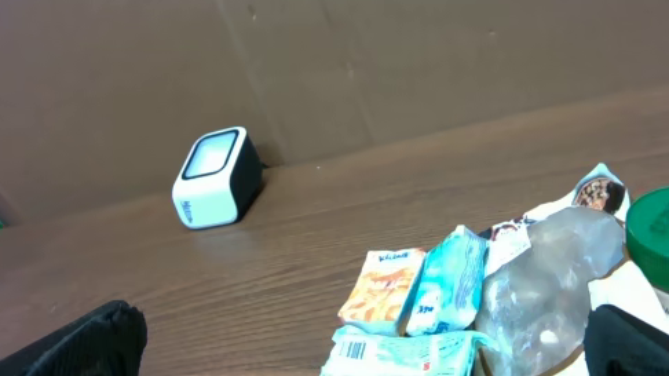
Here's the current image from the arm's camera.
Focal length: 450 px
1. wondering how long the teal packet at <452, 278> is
Roughly 0.077 m.
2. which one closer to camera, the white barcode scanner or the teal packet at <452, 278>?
The teal packet, by the look of it.
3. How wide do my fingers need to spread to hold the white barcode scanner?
Roughly 0.116 m.
